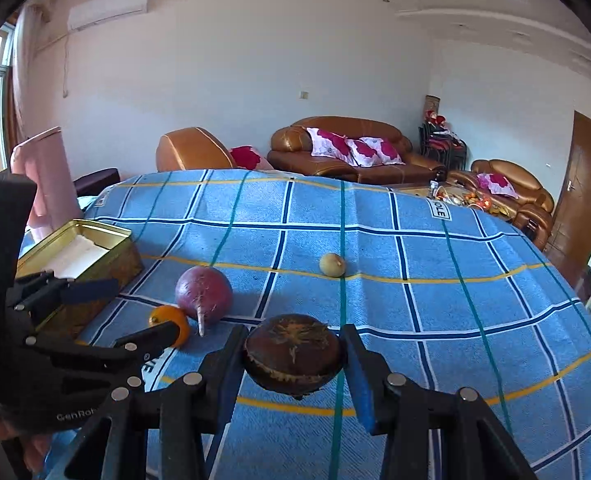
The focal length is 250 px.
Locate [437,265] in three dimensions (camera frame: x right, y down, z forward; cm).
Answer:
(18.0, 2.9, 28.3)

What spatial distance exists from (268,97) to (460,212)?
2.606 m

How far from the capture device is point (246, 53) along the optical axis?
2.037m

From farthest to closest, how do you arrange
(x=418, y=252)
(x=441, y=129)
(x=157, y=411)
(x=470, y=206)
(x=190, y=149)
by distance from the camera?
(x=441, y=129), (x=470, y=206), (x=190, y=149), (x=418, y=252), (x=157, y=411)

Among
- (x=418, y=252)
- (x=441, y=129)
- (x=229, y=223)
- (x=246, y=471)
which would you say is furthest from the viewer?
(x=441, y=129)

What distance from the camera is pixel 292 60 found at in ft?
7.548

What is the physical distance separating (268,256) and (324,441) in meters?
0.221

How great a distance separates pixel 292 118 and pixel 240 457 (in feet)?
9.712

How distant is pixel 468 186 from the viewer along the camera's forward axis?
2514 mm

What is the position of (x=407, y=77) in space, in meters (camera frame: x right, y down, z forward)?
(1.754, -2.624, 3.092)

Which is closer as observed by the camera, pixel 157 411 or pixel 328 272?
pixel 157 411

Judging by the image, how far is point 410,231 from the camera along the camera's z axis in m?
0.323

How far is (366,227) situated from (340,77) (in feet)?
10.289

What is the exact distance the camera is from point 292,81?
2.429m

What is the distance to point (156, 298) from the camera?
0.239m

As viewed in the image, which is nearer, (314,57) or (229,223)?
(229,223)

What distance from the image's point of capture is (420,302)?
0.793 ft

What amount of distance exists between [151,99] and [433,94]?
13.866ft

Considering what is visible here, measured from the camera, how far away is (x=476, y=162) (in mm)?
2872

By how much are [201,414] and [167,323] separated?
0.106 m

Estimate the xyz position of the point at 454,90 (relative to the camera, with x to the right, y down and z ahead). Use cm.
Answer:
(261.2, -256.3, 300.9)

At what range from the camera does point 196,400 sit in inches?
2.45
